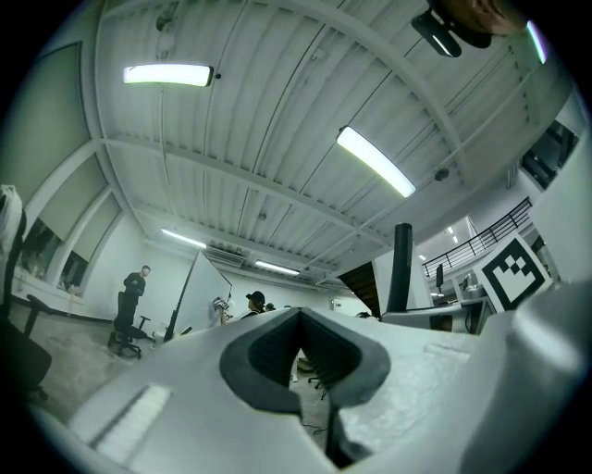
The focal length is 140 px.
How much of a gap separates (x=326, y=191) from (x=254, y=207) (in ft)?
3.924

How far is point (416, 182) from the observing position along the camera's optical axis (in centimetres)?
158.1

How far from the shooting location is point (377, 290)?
8.639ft

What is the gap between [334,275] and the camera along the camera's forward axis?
381.7 centimetres

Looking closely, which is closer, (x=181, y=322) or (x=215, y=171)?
(x=181, y=322)

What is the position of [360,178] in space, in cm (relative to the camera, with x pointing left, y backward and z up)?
(-82.3, -168.0, 78.3)

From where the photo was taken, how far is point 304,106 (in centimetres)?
106.7

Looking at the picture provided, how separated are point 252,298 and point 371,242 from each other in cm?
258.7

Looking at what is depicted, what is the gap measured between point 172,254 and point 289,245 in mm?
3269

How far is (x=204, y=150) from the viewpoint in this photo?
4.651 ft

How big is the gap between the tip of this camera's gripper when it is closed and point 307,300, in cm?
474.5

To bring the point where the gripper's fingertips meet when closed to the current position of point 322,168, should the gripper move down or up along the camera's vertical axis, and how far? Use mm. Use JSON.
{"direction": "up", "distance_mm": 909}

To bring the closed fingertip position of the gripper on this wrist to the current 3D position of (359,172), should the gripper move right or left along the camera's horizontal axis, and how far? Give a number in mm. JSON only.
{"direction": "right", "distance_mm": 779}

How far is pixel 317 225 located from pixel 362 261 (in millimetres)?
1516

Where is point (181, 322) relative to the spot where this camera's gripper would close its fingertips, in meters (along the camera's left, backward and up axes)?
(0.896, -0.676, -0.600)

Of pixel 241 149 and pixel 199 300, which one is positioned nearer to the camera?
pixel 199 300

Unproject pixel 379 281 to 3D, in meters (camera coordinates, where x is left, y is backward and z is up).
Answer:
(-1.759, -2.691, -0.961)

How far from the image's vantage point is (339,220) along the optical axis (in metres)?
2.098

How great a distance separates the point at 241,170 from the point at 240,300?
3299mm

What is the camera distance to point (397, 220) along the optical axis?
225.8cm

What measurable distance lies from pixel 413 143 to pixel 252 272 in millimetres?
4299

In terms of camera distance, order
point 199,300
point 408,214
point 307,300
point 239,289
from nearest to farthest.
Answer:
point 199,300
point 408,214
point 239,289
point 307,300

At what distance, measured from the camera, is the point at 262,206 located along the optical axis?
223.6cm

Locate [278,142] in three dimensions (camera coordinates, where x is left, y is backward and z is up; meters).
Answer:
(0.214, -1.385, 1.070)

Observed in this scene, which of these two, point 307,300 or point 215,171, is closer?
point 215,171

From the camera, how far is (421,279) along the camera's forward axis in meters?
1.745

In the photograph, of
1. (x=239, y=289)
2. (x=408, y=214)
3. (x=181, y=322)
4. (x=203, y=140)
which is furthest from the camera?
(x=239, y=289)
